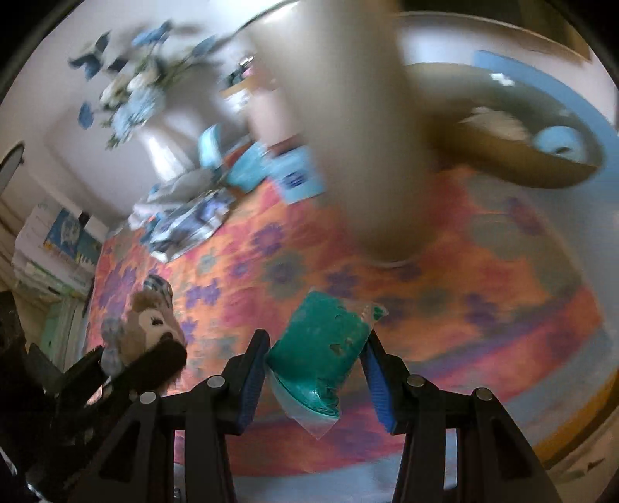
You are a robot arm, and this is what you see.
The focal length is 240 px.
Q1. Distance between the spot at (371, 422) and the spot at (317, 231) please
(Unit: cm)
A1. 16.0

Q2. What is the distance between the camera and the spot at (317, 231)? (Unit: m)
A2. 0.212

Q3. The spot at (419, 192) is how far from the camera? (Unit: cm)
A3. 12.0

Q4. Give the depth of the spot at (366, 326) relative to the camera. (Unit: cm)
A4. 10.1

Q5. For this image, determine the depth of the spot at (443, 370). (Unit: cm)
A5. 11.9

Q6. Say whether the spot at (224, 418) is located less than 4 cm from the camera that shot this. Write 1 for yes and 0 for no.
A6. 0

